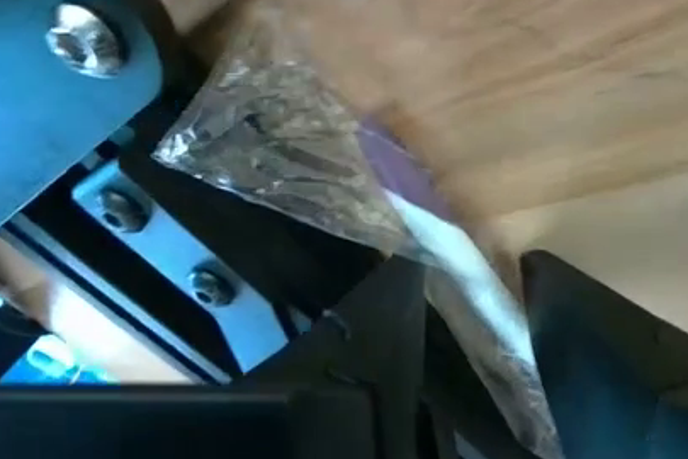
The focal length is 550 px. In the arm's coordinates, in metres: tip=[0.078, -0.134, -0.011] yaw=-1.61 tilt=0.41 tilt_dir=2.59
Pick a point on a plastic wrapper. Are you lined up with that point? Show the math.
Plastic wrapper: pixel (270, 140)
Going straight down, the gripper lands at: (473, 275)
Offset right in the image ≈ -0.034 m
Offset up in the image ≈ 0.033 m
Image right, in the arm's axes = (cos(yaw), sin(yaw)) = (cos(-1.61), sin(-1.61)) = (-0.039, -0.999)
Image up, in the arm's axes = (-sin(yaw), cos(yaw)) = (0.999, -0.039)
Move = offset right × image right + offset up × image up = -0.034 × (-0.039, -0.999) + 0.033 × (0.999, -0.039) = (0.034, 0.033) m
Target = tip + move = (0.078, -0.134) + (0.034, 0.033) = (0.112, -0.101) m
Length of the move = √(0.034² + 0.033²) = 0.047 m
Lined up (within 0.02 m)? 0.047 ≥ 0.02, so no
